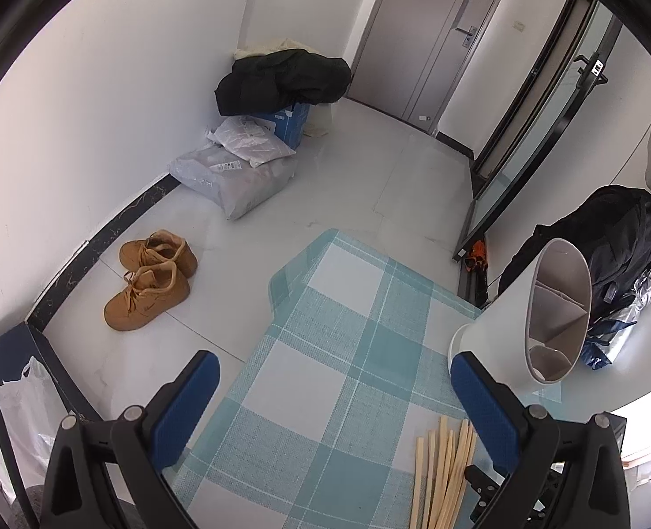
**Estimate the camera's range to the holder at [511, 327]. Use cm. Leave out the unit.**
19.0

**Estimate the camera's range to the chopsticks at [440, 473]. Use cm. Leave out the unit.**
19.1

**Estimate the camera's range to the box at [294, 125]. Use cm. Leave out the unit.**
106.8

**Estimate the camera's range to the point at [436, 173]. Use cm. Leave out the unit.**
157.5

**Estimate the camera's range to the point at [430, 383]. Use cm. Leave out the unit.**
25.8

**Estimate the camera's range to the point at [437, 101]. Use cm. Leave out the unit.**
182.8

